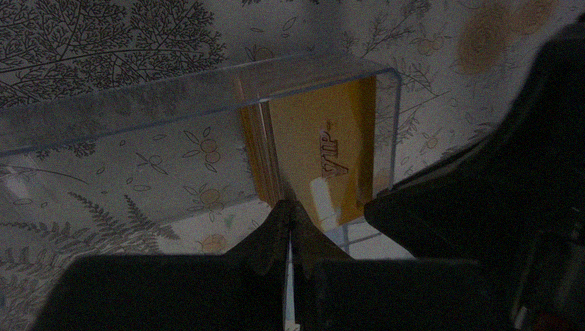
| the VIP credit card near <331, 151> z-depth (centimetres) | 14.6 |
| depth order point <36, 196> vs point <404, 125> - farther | point <404, 125> |
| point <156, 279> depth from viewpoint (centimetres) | 3.2 |
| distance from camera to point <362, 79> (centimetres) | 13.3 |
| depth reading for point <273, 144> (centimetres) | 13.6 |
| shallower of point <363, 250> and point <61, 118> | point <61, 118> |
